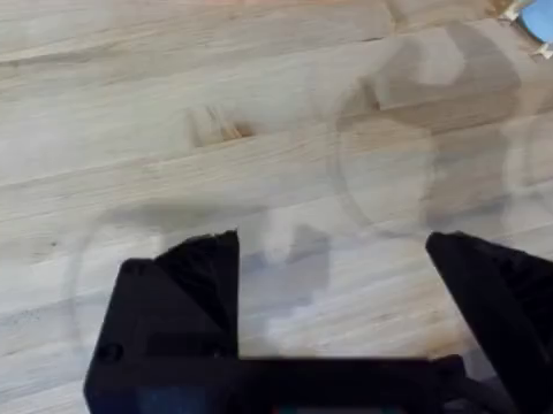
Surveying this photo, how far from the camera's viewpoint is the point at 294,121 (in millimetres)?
516

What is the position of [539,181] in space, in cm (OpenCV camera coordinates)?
(34.3, -3.4, 58.4)

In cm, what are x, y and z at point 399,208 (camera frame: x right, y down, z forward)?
(15.1, 0.2, 53.9)

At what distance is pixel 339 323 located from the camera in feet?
1.684

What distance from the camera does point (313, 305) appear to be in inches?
19.99

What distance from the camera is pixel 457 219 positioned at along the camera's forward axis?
555 mm

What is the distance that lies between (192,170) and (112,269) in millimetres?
146

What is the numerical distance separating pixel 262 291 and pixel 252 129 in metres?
0.194

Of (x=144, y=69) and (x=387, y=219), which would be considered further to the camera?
(x=387, y=219)

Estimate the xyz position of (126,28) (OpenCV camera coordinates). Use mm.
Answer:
(-176, -209, 479)

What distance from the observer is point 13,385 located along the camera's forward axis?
43.0 centimetres

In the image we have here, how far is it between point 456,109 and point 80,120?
1.529 ft

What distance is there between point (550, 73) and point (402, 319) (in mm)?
385

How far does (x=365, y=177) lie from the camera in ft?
1.744

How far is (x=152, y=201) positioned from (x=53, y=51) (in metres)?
0.205

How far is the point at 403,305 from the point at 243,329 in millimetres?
201

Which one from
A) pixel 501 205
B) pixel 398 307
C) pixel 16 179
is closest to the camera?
pixel 16 179

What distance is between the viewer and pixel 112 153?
46.7 centimetres

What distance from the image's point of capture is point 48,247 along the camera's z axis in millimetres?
446

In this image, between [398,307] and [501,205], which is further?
[501,205]

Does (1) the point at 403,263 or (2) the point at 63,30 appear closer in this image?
(2) the point at 63,30

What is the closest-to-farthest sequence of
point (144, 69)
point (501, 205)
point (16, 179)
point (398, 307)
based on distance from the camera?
point (16, 179)
point (144, 69)
point (398, 307)
point (501, 205)

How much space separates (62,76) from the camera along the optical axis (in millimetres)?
460
